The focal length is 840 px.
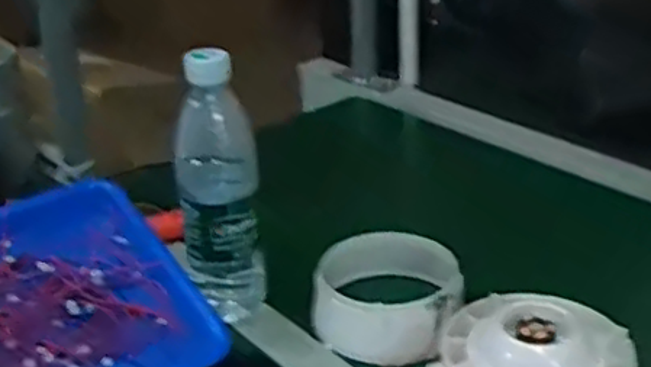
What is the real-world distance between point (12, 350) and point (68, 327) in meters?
0.052

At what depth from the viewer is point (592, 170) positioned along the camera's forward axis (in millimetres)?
1117

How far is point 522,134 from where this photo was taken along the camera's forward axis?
1161 mm

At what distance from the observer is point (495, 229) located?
48.06 inches

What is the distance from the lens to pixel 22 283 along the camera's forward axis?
68.5cm

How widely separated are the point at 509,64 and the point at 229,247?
811 millimetres

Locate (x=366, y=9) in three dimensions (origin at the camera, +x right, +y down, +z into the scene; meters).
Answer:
(0.055, -0.235, 1.140)

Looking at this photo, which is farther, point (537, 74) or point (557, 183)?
point (537, 74)

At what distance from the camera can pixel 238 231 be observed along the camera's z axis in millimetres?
663

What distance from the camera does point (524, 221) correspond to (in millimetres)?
1177

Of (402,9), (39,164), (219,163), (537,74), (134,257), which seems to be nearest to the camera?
(219,163)

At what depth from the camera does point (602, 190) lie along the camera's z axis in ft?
3.669

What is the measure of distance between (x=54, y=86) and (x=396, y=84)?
47.5 cm

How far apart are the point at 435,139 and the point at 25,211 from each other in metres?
0.638

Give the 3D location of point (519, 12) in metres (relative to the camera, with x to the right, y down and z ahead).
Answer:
(0.296, -0.261, 1.300)

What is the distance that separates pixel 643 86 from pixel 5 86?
0.688 metres

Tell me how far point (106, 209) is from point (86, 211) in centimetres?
1.8

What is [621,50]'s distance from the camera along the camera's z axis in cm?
92.8

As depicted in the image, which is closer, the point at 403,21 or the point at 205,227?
the point at 205,227

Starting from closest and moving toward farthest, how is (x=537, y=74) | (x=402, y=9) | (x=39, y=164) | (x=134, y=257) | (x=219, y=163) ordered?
(x=219, y=163) → (x=134, y=257) → (x=39, y=164) → (x=402, y=9) → (x=537, y=74)

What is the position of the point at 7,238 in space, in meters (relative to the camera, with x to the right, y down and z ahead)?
(-0.278, 0.048, 0.722)

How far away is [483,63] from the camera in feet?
4.459
